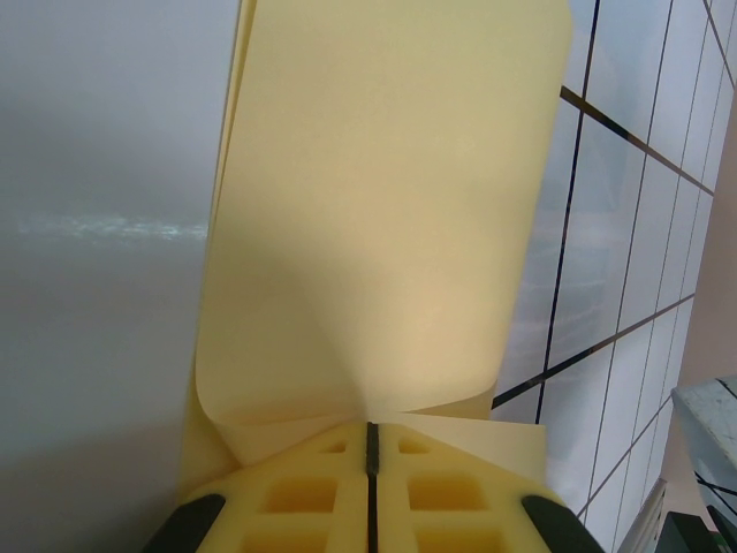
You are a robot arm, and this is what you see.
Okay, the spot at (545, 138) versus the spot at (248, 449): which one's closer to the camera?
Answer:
spot at (248, 449)
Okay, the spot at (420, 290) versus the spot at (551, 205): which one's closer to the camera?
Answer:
spot at (420, 290)
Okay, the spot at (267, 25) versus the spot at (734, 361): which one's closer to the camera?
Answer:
spot at (267, 25)
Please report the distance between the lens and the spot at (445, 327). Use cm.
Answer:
11.1
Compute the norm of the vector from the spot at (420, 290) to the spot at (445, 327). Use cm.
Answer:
1.5
